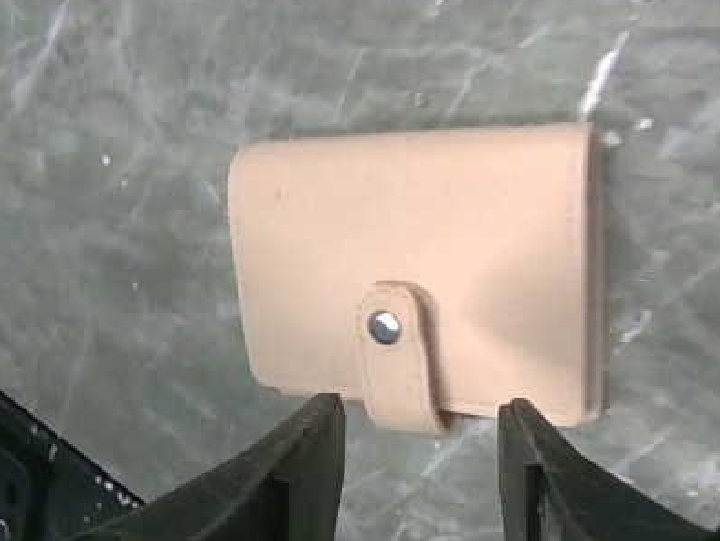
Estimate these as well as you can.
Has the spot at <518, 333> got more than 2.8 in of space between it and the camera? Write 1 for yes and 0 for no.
1
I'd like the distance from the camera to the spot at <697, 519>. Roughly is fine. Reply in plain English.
Seen from the camera, the spot at <697, 519> lies at a depth of 7 in.
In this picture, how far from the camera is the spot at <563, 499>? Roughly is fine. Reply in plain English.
The camera sees the spot at <563, 499> at a depth of 3 in.
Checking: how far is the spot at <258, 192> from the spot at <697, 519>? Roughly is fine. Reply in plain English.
Measured in 3D, the distance from the spot at <258, 192> to the spot at <697, 519> is 6 in.
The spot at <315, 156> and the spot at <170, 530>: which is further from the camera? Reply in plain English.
Of the two, the spot at <315, 156> and the spot at <170, 530>, the farther is the spot at <315, 156>.
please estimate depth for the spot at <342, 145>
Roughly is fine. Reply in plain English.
The spot at <342, 145> has a depth from the camera of 8 in.
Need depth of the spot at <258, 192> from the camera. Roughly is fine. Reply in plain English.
From the look of it, the spot at <258, 192> is 8 in from the camera.
